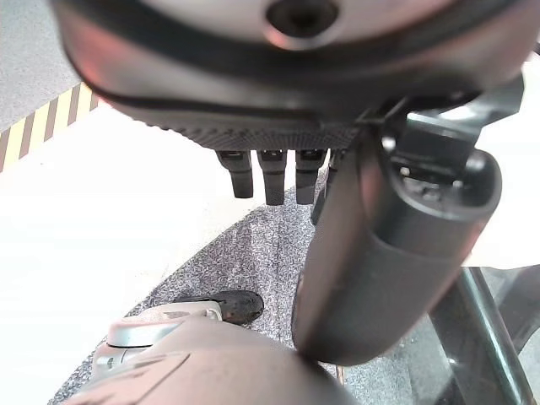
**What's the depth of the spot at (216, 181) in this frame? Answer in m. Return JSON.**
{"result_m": 0.657}

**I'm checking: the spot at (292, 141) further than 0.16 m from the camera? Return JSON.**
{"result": false}

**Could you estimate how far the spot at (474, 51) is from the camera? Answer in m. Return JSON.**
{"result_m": 0.049}

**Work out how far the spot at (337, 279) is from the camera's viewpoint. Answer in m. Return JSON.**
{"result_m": 0.083}

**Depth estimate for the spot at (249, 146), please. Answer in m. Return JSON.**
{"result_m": 0.090}

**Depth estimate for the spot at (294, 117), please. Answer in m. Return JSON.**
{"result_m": 0.063}

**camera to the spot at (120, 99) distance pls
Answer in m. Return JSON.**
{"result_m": 0.059}

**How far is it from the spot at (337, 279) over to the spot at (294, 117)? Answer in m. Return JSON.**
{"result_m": 0.052}

